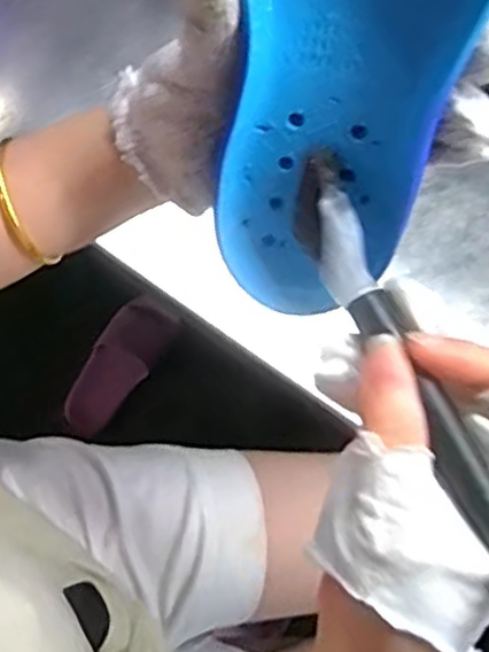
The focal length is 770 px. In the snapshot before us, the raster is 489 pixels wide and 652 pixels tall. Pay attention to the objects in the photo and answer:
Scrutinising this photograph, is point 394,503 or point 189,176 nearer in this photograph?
point 394,503

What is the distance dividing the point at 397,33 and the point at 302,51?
31mm

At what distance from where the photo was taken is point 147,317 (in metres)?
1.26

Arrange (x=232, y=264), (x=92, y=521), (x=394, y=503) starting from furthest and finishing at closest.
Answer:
(x=92, y=521) → (x=232, y=264) → (x=394, y=503)

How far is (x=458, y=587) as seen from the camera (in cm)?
26.3

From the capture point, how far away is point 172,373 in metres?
1.25

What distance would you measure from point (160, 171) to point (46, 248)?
7.3 centimetres

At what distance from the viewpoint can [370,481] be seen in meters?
0.26

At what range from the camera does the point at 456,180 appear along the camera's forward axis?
2.010 ft

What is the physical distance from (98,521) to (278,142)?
0.31 m

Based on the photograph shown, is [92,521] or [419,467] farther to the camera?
[92,521]

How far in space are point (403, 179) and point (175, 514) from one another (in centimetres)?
30.5

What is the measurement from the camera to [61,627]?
31.8 centimetres

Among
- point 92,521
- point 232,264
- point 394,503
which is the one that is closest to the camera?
point 394,503

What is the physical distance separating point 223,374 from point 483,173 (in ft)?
2.19

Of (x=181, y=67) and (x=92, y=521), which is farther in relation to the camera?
(x=92, y=521)

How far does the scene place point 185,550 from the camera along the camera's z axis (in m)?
0.51

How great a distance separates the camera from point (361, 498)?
26.2cm

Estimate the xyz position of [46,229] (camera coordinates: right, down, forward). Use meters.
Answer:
(-0.089, -0.044, 0.340)

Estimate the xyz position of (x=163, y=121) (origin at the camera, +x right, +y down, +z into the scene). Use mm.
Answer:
(-31, -80, 292)

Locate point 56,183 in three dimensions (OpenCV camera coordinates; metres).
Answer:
(-0.082, -0.063, 0.328)

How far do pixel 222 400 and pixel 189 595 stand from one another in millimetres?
701

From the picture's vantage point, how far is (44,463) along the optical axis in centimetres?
51.8
